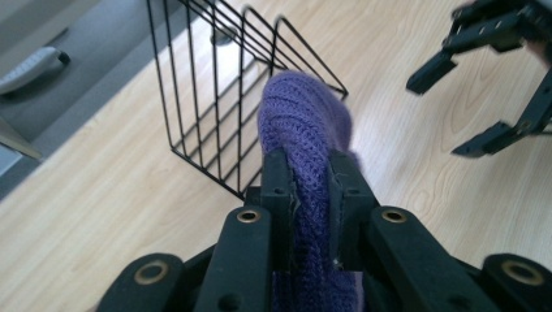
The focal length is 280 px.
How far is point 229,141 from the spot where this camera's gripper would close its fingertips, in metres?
0.268

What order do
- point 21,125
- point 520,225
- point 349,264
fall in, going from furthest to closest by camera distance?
1. point 21,125
2. point 520,225
3. point 349,264

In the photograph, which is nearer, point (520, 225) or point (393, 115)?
point (520, 225)

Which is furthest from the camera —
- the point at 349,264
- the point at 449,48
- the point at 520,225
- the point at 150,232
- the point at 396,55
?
the point at 396,55

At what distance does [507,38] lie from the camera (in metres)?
0.201

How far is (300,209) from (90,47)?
1.916 m

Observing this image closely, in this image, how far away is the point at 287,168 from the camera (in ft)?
0.303

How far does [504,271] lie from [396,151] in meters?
0.283

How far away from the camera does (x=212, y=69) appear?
1.447ft

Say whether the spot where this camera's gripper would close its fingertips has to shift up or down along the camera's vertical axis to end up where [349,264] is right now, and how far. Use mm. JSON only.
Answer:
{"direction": "down", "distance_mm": 26}

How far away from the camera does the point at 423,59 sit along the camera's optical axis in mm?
373

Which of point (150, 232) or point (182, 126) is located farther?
point (182, 126)

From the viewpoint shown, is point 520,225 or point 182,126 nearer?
point 520,225

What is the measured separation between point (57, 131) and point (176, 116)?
124.2 cm

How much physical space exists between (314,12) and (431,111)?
25.4 cm

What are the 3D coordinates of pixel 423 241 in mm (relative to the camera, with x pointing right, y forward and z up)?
(32, 61, -19)

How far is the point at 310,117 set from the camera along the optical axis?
112 millimetres

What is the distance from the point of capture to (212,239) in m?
0.312

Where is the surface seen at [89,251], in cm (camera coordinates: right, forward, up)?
(-22.2, 33.4, -11.5)

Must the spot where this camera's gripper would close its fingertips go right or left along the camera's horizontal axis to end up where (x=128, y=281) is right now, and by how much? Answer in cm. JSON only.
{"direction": "left", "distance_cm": 3.9}

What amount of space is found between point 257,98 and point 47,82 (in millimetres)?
1652

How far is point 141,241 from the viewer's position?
0.328m

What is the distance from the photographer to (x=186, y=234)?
0.320 metres

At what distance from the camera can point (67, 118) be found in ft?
4.365

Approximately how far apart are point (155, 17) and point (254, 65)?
4.820 ft

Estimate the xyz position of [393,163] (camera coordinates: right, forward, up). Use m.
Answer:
(0.133, 0.313, -0.009)

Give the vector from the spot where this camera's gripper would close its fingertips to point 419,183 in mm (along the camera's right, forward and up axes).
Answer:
(143, 184, -24)
